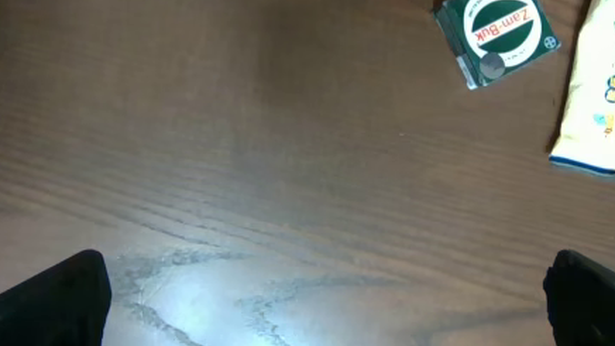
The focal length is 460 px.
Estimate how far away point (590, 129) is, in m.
0.31
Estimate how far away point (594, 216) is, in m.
0.33
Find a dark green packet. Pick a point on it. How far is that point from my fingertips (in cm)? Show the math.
Where the fingertips would meet: pixel (319, 277), depth ≈ 9.5 cm
Dark green packet: pixel (494, 23), depth ≈ 30.2 cm
Forward = object depth - fingertip depth = 30.2 - 9.5 = 20.7 cm
Right of the fingertips ≈ 11.3 cm
Down from the fingertips ≈ -9.4 cm
Straight-line distance = √(forward² + right² + down²) = √(20.7² + 11.3² + (-9.4)²) = 25.4 cm
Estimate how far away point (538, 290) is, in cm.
32.0
